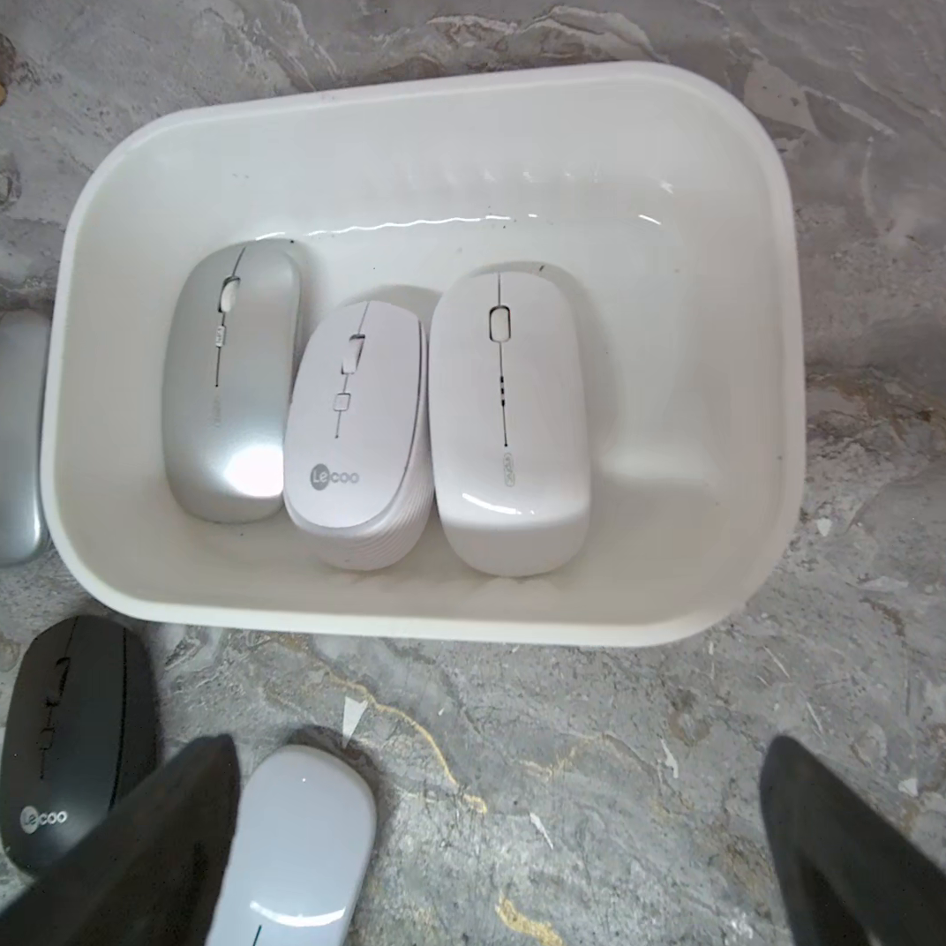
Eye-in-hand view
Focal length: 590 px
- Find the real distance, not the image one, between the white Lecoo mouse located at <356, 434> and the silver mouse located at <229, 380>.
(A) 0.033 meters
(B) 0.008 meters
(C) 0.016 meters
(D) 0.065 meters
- (D)
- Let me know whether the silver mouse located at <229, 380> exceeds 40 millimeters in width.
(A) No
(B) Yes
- (B)
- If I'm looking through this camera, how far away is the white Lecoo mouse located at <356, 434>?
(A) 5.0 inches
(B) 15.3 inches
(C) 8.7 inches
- (C)
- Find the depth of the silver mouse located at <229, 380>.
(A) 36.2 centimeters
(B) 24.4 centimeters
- (B)
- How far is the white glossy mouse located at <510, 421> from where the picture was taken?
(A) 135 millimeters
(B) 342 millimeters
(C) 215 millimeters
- (C)
